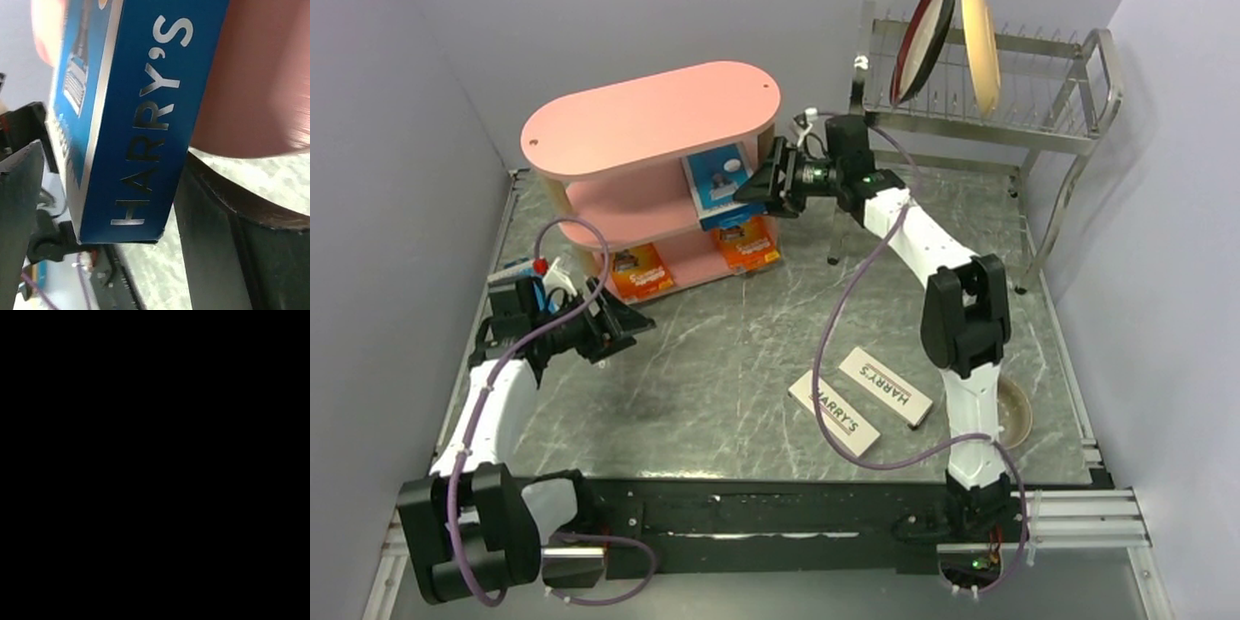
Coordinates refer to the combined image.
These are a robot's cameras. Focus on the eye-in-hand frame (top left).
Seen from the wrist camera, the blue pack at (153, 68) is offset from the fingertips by 1.6 cm to the right.
